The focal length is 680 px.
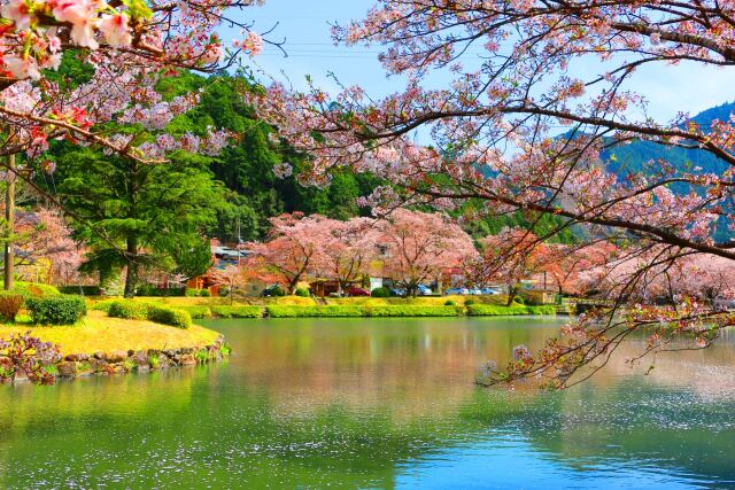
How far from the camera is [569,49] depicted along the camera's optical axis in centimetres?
542

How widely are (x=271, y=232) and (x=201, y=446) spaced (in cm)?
4047

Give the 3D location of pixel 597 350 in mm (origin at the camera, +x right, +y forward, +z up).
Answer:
(2130, 6270, -977)

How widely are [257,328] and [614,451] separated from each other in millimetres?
20947

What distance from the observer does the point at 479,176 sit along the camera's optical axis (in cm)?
614

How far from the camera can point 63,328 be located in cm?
1454

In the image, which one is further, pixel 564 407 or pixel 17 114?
pixel 564 407

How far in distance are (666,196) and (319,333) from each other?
19.6 metres

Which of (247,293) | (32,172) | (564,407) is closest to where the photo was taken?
(32,172)

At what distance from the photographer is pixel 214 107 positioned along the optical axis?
61.3 meters

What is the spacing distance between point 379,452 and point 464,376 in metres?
6.61

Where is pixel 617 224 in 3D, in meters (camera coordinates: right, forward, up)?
(1.90, 5.16, 0.16)

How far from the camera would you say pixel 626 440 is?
8.72 m

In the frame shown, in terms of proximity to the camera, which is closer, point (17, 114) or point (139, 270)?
point (17, 114)

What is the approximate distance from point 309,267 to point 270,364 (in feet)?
95.4

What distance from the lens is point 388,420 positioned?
9.64 m

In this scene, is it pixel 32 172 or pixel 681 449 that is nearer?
pixel 32 172

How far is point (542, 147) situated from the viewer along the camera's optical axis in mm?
6133

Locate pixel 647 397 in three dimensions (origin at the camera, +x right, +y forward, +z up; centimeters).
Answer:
(495, 1200, -270)

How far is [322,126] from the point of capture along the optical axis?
5.86 m

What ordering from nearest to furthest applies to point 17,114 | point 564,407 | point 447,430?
point 17,114 < point 447,430 < point 564,407

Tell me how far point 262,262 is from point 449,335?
2217 centimetres

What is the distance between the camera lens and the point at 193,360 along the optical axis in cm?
1598
